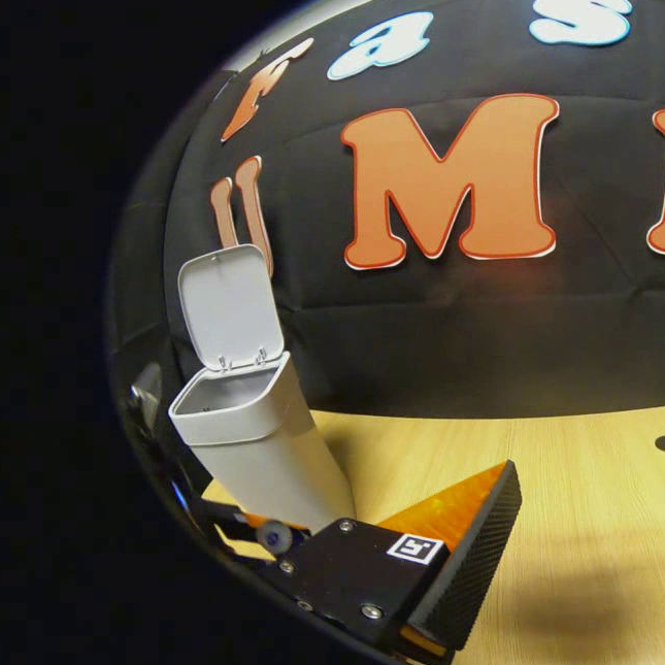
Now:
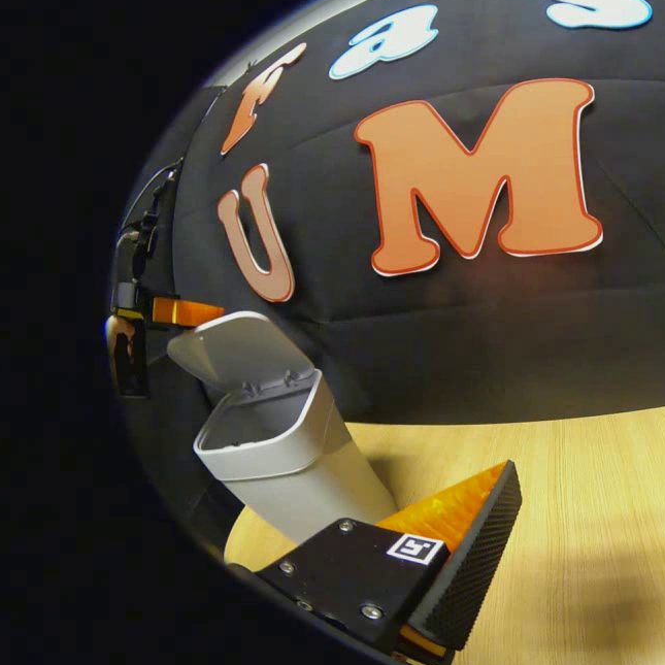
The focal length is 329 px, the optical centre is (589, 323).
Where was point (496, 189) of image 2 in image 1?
[461, 195]
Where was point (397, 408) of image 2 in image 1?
[357, 399]
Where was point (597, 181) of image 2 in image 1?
[554, 193]
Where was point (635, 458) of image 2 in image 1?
[581, 461]
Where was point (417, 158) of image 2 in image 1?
[393, 162]
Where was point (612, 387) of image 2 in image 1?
[561, 389]
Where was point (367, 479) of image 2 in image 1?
[325, 461]
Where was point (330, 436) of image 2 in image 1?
[292, 414]
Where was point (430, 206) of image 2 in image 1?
[401, 207]
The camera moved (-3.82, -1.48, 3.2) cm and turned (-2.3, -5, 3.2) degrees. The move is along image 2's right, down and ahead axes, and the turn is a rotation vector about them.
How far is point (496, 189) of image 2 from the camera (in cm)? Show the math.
In image 1: (461, 195)
Lens distortion: too large to triangulate
Depth ≈ 41.2 cm
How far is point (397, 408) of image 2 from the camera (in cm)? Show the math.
In image 1: (357, 399)
Lens distortion: too large to triangulate
Depth ≈ 59.8 cm
